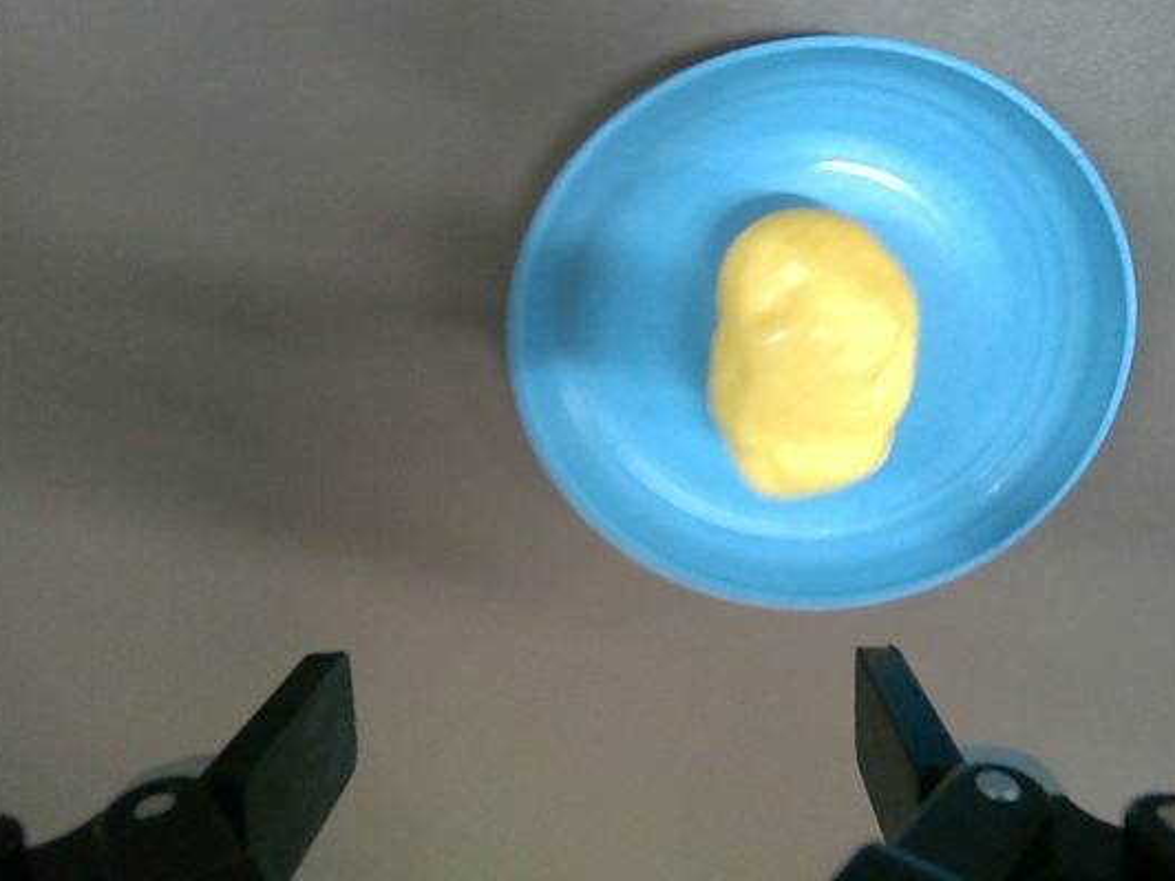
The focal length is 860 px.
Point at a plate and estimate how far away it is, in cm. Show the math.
Position in the image: (884, 131)
Edges: (509, 322), (1134, 322)
Apparent size = 1134 - 509 = 625 px
True size: about 20.2 cm
Depth = focal length * true size / apparent size = 860 * 20.2 / 625 = 27.8 cm
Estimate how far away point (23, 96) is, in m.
0.290
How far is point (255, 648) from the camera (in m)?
0.380
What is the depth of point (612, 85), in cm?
27.1
